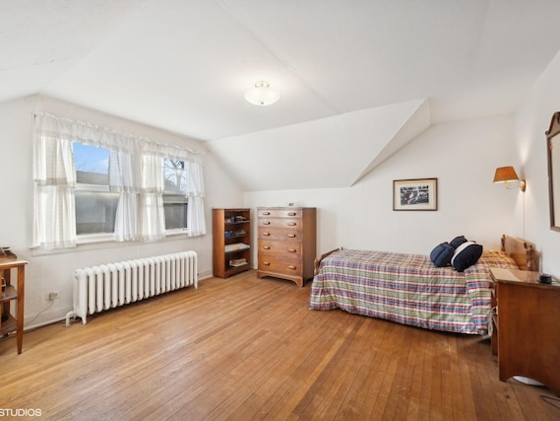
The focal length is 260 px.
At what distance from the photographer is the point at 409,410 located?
5.22 feet

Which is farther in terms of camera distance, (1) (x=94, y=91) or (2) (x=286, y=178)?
(2) (x=286, y=178)

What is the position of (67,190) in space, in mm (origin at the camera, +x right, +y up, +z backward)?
(-2300, 212, -2748)

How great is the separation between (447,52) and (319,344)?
2598 millimetres

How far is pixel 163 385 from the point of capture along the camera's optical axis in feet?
5.85

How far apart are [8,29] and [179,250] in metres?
3.14

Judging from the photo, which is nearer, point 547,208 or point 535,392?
point 535,392

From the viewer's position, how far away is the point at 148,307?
321cm

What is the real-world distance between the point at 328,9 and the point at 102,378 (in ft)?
9.44

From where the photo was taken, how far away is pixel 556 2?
4.87 ft

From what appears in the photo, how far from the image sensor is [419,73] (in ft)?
7.41

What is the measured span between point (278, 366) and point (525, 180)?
310cm

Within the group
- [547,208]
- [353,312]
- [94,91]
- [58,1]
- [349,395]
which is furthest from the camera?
[353,312]

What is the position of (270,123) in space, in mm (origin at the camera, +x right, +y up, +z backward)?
(-142, 1188, -3549)

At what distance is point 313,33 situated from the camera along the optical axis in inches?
68.2

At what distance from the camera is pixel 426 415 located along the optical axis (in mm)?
1552

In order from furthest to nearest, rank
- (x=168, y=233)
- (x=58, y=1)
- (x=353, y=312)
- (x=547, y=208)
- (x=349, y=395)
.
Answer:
(x=168, y=233) > (x=353, y=312) > (x=547, y=208) > (x=349, y=395) > (x=58, y=1)

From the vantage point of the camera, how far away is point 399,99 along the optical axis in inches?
110

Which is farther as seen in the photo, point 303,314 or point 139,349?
point 303,314

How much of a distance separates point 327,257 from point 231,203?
7.80 ft

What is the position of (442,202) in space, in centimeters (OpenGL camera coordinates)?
(225, 11, -363)

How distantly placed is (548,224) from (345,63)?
81.7 inches

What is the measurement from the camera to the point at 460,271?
8.69 feet
